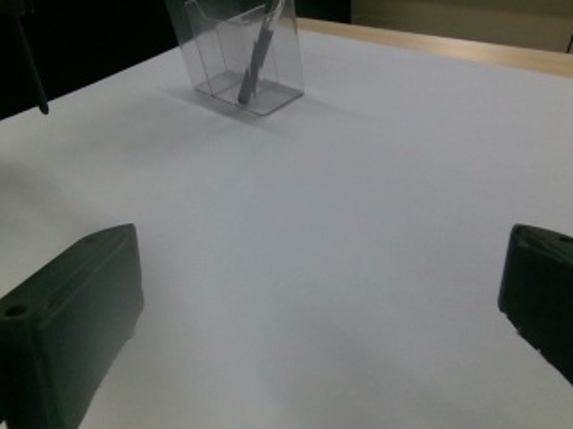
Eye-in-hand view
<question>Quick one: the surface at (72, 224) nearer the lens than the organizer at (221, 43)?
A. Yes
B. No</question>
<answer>A.</answer>
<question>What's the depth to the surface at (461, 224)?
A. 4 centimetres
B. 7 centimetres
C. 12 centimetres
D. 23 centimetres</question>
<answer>D.</answer>
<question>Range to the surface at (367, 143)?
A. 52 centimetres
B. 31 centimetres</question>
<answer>B.</answer>
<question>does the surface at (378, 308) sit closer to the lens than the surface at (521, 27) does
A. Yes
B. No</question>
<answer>A.</answer>
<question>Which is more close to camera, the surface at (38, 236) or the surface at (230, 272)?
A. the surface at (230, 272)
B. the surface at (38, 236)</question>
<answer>A.</answer>
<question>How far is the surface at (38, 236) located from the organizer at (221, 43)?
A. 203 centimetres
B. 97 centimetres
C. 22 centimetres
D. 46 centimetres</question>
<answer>C.</answer>
